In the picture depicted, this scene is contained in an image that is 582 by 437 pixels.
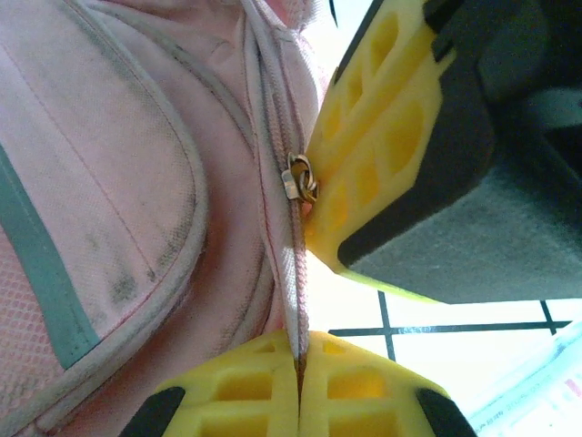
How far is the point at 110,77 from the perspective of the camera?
132 mm

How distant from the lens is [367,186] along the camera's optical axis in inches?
2.51

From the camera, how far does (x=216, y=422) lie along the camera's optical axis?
0.193ft

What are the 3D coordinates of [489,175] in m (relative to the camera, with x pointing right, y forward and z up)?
(0.022, 0.039, 0.005)

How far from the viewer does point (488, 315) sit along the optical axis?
201 mm

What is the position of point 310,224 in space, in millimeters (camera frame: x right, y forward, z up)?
(5, 88, -1)

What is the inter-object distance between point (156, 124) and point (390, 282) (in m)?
0.098

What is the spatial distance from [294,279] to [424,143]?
1.66 inches

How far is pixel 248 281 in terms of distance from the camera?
11.0 cm

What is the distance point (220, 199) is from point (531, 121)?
0.330 feet

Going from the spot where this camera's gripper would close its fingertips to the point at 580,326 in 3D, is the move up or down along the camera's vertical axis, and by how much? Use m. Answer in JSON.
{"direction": "down", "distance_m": 0.027}

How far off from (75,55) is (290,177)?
108mm

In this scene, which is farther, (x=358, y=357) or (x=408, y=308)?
(x=408, y=308)

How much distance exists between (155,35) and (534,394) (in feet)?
0.812

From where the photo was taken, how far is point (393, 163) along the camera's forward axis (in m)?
0.058

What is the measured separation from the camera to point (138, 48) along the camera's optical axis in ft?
0.504

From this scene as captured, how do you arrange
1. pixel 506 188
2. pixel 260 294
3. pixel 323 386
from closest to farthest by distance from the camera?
pixel 506 188
pixel 323 386
pixel 260 294

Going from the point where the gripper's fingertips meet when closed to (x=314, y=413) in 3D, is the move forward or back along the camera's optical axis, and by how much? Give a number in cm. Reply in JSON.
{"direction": "back", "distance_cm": 3.6}

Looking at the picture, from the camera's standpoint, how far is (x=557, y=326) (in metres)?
0.204

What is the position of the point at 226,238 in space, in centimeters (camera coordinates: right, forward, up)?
(-2.1, 11.9, -0.6)

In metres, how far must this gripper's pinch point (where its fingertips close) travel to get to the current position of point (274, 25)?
0.099

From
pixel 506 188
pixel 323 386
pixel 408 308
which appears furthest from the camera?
pixel 408 308

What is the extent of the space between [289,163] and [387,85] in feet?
0.113

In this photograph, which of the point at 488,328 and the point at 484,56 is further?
the point at 488,328

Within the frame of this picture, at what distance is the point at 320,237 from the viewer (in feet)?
0.265

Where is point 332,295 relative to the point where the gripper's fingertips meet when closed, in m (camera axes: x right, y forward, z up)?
(0.022, 0.100, -0.006)

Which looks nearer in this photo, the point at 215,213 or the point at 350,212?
the point at 350,212
